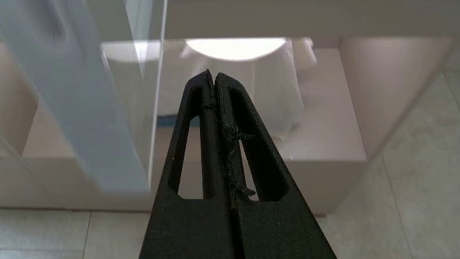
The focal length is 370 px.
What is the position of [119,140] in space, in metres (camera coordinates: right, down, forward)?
(-0.068, 0.006, 0.224)

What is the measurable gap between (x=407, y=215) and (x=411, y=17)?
2.999 ft

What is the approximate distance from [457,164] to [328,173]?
0.667 metres

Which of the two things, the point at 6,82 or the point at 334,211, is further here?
the point at 334,211

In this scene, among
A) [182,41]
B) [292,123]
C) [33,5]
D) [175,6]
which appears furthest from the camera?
[292,123]

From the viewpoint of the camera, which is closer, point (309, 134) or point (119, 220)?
point (309, 134)

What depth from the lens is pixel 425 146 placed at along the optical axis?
1.402m

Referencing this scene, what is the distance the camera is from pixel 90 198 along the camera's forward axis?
1091 millimetres

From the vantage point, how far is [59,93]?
0.181 m

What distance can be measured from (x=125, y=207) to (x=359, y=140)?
70.7 centimetres

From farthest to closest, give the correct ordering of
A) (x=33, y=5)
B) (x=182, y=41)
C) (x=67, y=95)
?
1. (x=182, y=41)
2. (x=67, y=95)
3. (x=33, y=5)

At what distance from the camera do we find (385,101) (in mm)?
809

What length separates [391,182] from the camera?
132.9cm

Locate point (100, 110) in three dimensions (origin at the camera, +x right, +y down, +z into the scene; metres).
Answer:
(-0.071, -0.010, 0.198)

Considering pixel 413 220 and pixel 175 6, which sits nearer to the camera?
pixel 175 6

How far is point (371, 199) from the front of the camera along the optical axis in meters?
1.295

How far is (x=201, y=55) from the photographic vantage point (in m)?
0.726

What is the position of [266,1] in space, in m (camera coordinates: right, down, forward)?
(0.045, -0.164, 0.481)

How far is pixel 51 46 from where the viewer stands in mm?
152

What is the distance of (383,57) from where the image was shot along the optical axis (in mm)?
804

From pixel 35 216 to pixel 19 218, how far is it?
0.184 feet

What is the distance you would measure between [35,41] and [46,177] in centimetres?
93.5

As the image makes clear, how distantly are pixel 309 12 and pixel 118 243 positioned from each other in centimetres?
95.7
